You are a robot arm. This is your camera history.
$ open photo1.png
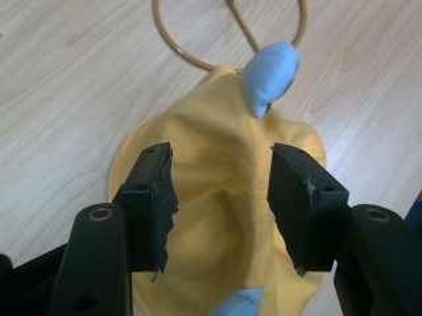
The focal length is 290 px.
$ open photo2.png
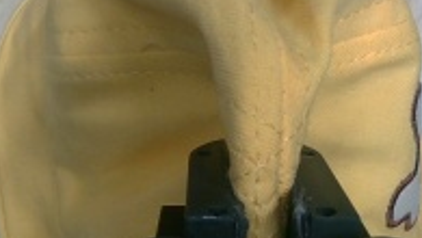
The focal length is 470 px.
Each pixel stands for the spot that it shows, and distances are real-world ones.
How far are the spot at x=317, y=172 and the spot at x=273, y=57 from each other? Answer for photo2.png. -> Straight line: 1.0 inches.
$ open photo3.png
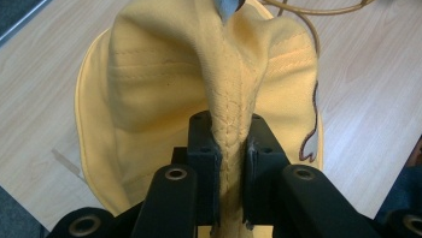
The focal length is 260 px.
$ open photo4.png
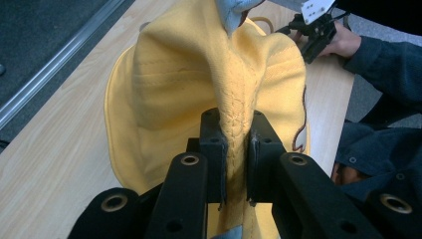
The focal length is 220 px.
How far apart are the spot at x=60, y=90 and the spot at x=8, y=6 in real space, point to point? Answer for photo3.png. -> I'd say 44.4 inches.
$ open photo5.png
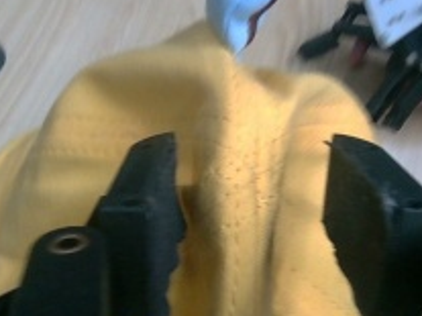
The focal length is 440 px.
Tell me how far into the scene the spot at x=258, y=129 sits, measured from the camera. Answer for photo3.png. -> Depth: 3.8 inches.
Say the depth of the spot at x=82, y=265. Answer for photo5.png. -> Estimated at 2.6 inches.
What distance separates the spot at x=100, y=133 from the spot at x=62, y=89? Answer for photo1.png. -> About 2.3 inches apart.
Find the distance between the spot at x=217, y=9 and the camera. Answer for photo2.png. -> 3.6 inches.
